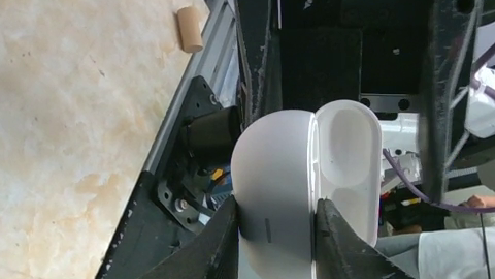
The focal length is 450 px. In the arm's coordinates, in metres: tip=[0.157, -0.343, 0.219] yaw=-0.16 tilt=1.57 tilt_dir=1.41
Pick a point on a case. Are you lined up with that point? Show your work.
Case: at (278, 183)
Where the gripper would land if it went straight down: (279, 209)
Offset right in the image ≈ -0.022 m
Offset up in the image ≈ -0.007 m, after correcting for the viewing angle (in raw pixels, the point is above the landing spot)
Image right, in the arm's axes = (cos(yaw), sin(yaw)) = (cos(-0.16), sin(-0.16)) = (0.987, -0.159)
Image up, in the arm's axes = (-sin(yaw), cos(yaw)) = (0.159, 0.987)
Move = offset right * image right + offset up * image up = -0.022 * (0.987, -0.159) + (-0.007) * (0.159, 0.987) = (-0.023, -0.003) m
Target = tip + move = (0.157, -0.343) + (-0.023, -0.003) = (0.134, -0.346) m
Distance to move = sqrt((-0.023)^2 + (-0.003)^2) = 0.023 m
Lined up (within 0.02 m)? 0.023 >= 0.02, so no
